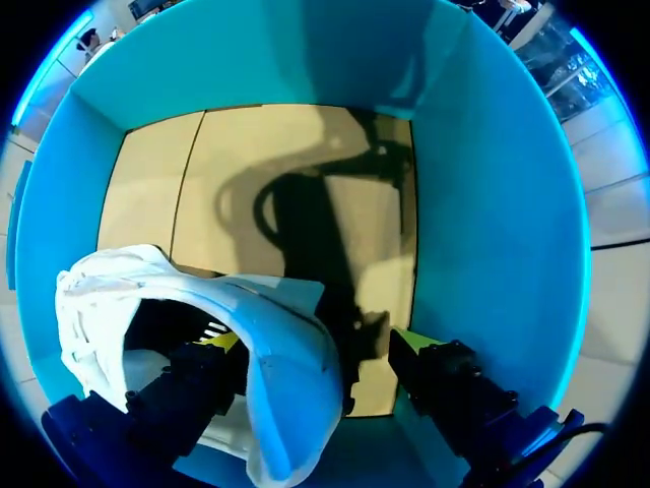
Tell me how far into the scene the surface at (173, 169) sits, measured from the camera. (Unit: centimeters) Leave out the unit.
16.4
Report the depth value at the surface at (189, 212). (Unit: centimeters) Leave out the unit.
16.1
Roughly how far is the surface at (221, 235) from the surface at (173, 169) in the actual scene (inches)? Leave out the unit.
3.8
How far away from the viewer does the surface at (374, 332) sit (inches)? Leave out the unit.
6.1
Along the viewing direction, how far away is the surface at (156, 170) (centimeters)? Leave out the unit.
16.4
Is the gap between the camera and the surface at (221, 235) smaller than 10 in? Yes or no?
yes
